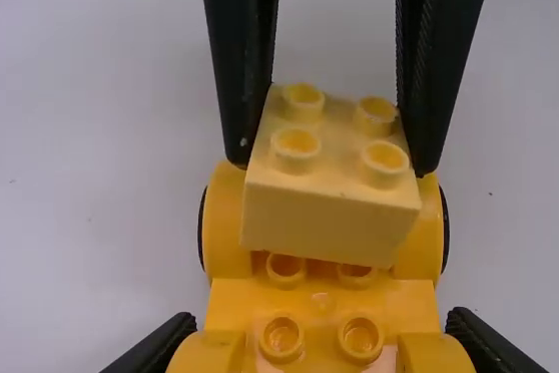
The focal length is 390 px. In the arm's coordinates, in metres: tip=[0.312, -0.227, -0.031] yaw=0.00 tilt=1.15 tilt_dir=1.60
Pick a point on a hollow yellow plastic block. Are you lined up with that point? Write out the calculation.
Hollow yellow plastic block: pixel (332, 194)
Spot straight below the gripper: (321, 332)
Error right in the picture ≈ 0.004 m
Error up in the picture ≈ 0.010 m
Picture right, in the arm's axes = (cos(yaw), sin(yaw)) = (cos(0.00), sin(0.00)) = (1.000, 0.000)
Picture up, in the arm's axes = (-sin(yaw), cos(yaw)) = (0.000, 1.000)
Move = error right * picture right + error up * picture up = 0.004 * (1.000, 0.000) + 0.010 * (0.000, 1.000) = (0.004, 0.010) m
Target = tip + move = (0.312, -0.227) + (0.004, 0.010) = (0.316, -0.217) m
Length of the move = sqrt(0.004^2 + 0.010^2) = 0.011 m
Lined up (within 0.02 m)? 0.011 < 0.02, so yes
